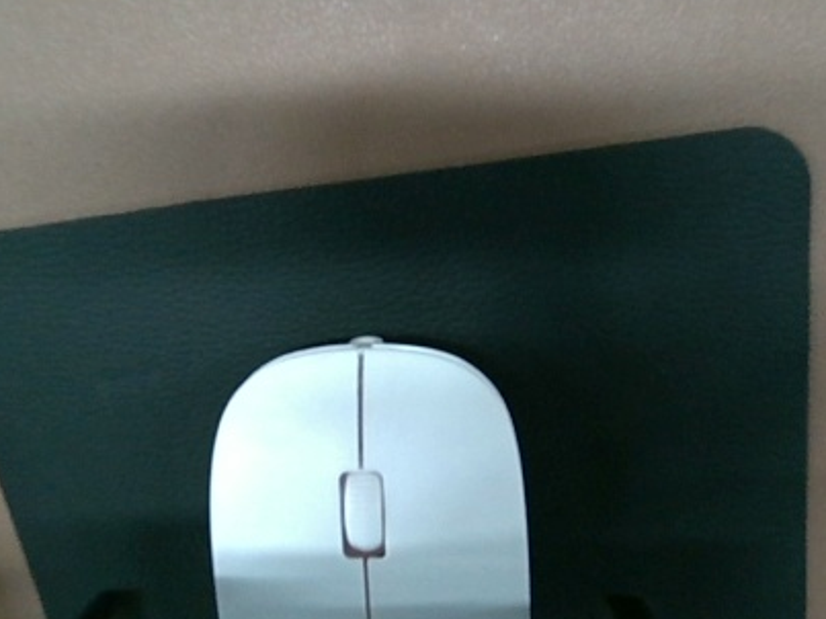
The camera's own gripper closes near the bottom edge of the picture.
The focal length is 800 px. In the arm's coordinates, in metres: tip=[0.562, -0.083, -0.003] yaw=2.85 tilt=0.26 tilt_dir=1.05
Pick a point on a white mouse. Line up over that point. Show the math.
White mouse: at (369, 562)
Spot straight below the gripper: (372, 614)
Offset right in the picture ≈ 0.001 m
Offset up in the picture ≈ 0.020 m
Picture right, in the arm's axes = (cos(yaw), sin(yaw)) = (cos(2.85), sin(2.85)) = (-0.958, 0.287)
Picture up, in the arm's axes = (-sin(yaw), cos(yaw)) = (-0.287, -0.958)
Move = offset right · picture right + offset up · picture up = 0.001 · (-0.958, 0.287) + 0.020 · (-0.287, -0.958) = (-0.007, -0.019) m
Goal = tip + move = (0.562, -0.083) + (-0.007, -0.019) = (0.555, -0.102) m
Distance to move = √((-0.007)² + (-0.019)²) = 0.02025 m
Already lined up (within 0.02 m)? 0.02025 ≥ 0.02, so no
